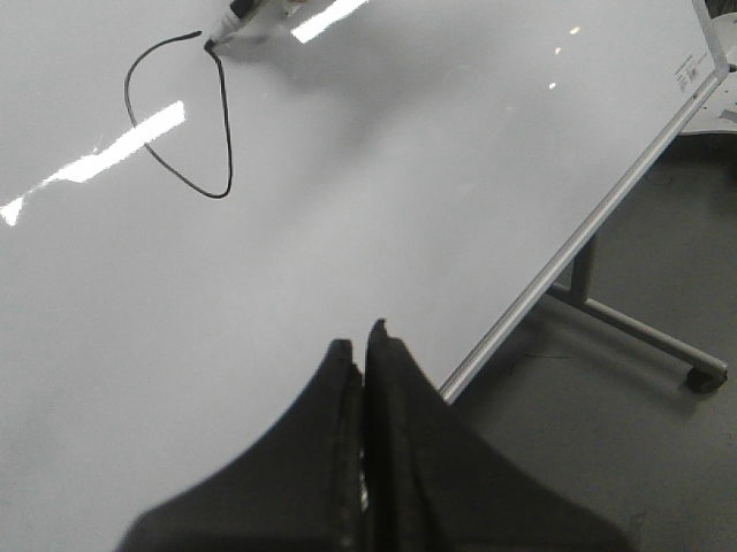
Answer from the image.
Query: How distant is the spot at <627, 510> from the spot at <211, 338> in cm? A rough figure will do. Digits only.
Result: 104
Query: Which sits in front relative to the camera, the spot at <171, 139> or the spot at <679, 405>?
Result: spot at <171, 139>
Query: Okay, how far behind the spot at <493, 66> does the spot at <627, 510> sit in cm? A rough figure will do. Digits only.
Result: 62
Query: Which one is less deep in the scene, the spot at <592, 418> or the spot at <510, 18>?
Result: spot at <510, 18>
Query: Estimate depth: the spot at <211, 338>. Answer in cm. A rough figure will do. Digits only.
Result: 36
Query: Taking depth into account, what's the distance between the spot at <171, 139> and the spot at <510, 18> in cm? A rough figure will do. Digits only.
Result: 30
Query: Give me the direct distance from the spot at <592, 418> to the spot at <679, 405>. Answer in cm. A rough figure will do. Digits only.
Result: 19
